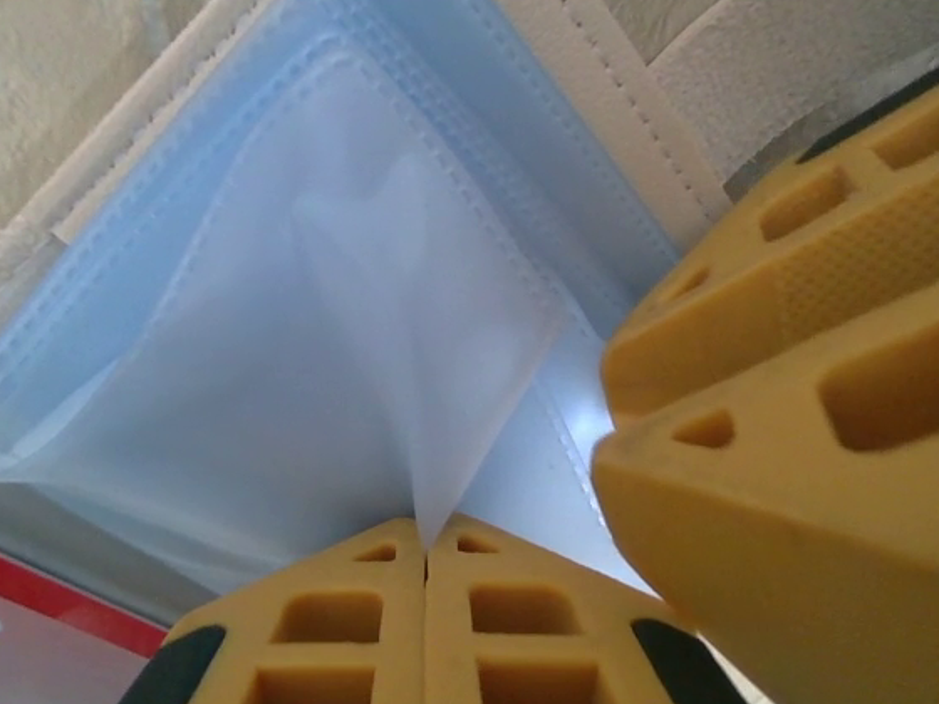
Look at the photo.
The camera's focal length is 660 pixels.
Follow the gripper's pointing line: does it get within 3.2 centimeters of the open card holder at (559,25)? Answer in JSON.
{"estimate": false}
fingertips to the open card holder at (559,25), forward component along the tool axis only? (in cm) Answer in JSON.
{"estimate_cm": 1.3}
